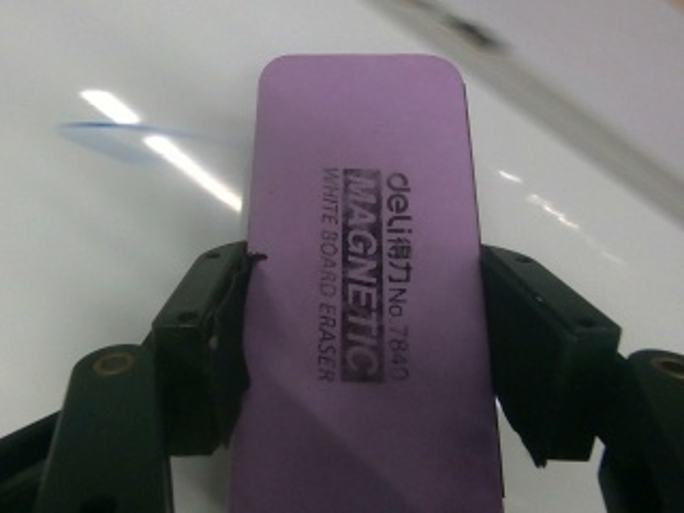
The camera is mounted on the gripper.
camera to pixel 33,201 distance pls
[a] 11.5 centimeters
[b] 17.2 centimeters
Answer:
[a] 11.5 centimeters
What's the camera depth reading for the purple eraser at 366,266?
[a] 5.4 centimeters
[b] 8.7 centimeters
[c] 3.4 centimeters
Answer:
[b] 8.7 centimeters
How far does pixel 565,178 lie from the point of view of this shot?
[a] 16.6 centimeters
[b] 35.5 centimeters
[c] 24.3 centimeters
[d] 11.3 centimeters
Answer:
[a] 16.6 centimeters
